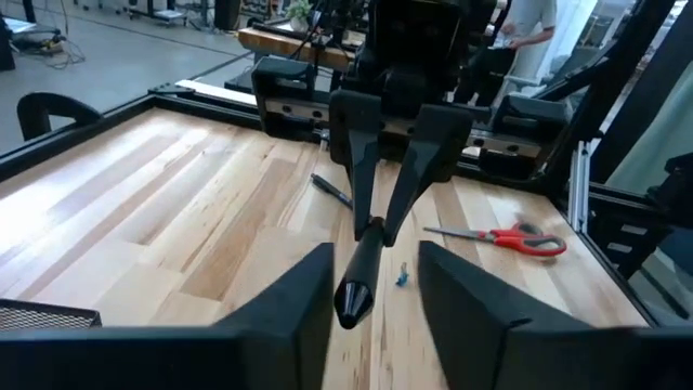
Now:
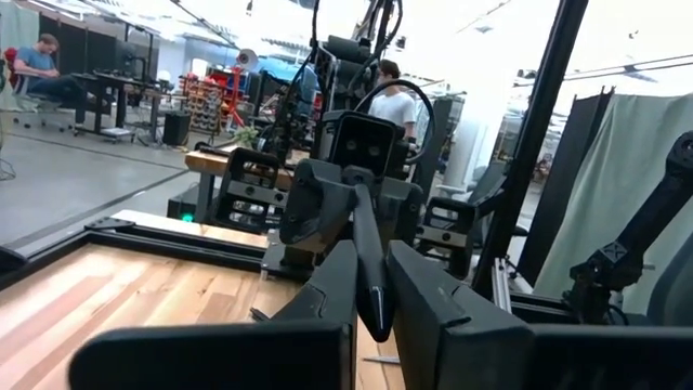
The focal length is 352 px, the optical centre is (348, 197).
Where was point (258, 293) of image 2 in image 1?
[318, 162]
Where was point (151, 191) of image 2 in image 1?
[207, 76]
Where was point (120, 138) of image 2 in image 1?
[173, 21]
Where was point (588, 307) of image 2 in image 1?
[680, 200]
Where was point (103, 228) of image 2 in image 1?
[165, 92]
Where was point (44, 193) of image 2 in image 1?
[112, 76]
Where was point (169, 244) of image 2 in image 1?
[229, 111]
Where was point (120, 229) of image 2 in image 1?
[181, 94]
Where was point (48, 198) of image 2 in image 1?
[115, 82]
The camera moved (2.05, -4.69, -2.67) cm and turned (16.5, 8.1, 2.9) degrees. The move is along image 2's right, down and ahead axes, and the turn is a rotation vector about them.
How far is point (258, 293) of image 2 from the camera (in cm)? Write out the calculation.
Match in image 1: (318, 162)
Lens distortion: small
With the camera's turn undone = (318, 162) rotated by (-16.5, -8.1, -2.9) degrees = (267, 268)
Parallax in y = 268 - 293 = -25 px
Pixels from centre = 268 - 197 = 71 px
Depth = (focal length × move down - pixels from centre × move ahead) / parallax = (352 × (-4.69) - 71 × (-2.67)) / (-25) = (-1650.88 - (-189.57)) / (-25) = -1461.31 / (-25) = 58.5 cm
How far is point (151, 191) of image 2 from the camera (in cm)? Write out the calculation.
Match in image 1: (207, 76)
Lens distortion: small
With the camera's turn undone = (207, 76) rotated by (-16.5, -8.1, -2.9) degrees = (151, 186)
Parallax in y = 186 - 191 = -5 px, too small to triangulate
Depth ≈ 363.3 cm
